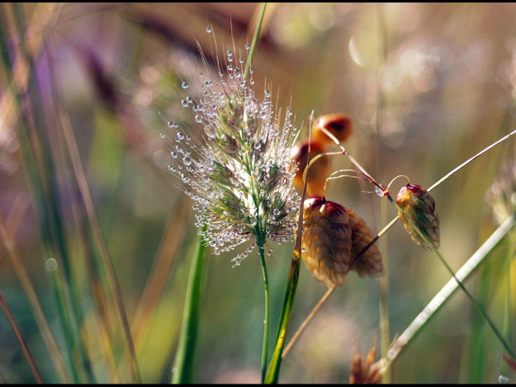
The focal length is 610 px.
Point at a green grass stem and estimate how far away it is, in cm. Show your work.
Position in the image: (190, 319)
Edge pixels: (180, 383), (205, 226)
Span in pixels = sqrt((205 - 180)**2 + (383 - 226)**2) = 159 px
Physical span ~ 2.8 cm
Distance from the camera = focal length * physical span / span in pixels = 610 * 2.8 / 159 = 10.7 cm
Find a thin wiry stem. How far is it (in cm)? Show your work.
Position in the image: (267, 305)
Edge pixels: (258, 226), (264, 379)
Span in pixels = sqrt((264 - 258)**2 + (379 - 226)**2) = 153 px
Physical span ~ 2.4 cm
Distance from the camera = focal length * physical span / span in pixels = 610 * 2.4 / 153 = 9.6 cm
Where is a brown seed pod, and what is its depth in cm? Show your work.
Position in the image: (326, 240)
Edge pixels: (321, 198), (331, 286)
Span in pixels = sqrt((331 - 321)**2 + (286 - 198)**2) = 89 px
Physical span ~ 1.4 cm
Distance from the camera = focal length * physical span / span in pixels = 610 * 1.4 / 89 = 9.6 cm
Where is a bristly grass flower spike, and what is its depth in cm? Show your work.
Position in the image: (238, 168)
Edge pixels: (225, 53), (264, 375)
Span in pixels = sqrt((264 - 225)**2 + (375 - 53)**2) = 324 px
Physical span ~ 5.1 cm
Distance from the camera = focal length * physical span / span in pixels = 610 * 5.1 / 324 = 9.6 cm
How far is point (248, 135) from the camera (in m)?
0.095
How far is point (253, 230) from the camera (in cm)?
9.7
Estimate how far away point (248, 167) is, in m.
0.096
